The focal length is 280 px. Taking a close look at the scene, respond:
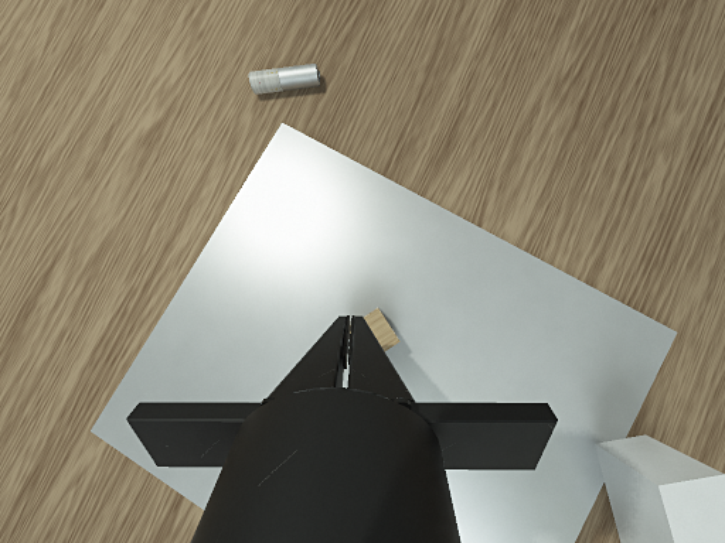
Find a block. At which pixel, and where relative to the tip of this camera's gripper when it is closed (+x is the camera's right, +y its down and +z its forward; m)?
(661,492), offset (0.154, 0.087, 0.009)

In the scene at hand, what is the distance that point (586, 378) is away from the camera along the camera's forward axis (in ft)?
0.610

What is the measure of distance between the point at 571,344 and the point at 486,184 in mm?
123

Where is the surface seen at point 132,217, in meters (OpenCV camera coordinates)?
(-0.174, -0.041, 0.214)

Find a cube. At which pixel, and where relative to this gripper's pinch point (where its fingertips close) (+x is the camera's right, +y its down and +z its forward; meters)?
(381, 330), offset (0.017, 0.013, 0.040)

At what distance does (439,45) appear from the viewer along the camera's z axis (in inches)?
8.51

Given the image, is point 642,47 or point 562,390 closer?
point 562,390

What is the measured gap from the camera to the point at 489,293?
0.194 metres

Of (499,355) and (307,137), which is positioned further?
(307,137)

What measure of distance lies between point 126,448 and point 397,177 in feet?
0.881

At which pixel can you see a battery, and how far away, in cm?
[285, 78], 20.5 cm

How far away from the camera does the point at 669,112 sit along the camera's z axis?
20.3 cm

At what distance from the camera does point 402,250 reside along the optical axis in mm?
200

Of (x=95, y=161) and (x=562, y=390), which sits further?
(x=95, y=161)

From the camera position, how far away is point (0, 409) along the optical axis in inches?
8.02

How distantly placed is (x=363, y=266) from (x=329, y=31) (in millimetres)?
188

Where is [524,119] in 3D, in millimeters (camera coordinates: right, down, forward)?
(119, -112, 207)

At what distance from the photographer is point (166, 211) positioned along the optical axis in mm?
213

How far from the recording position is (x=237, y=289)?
20.2cm

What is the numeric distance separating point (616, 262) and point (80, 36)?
17.65 inches
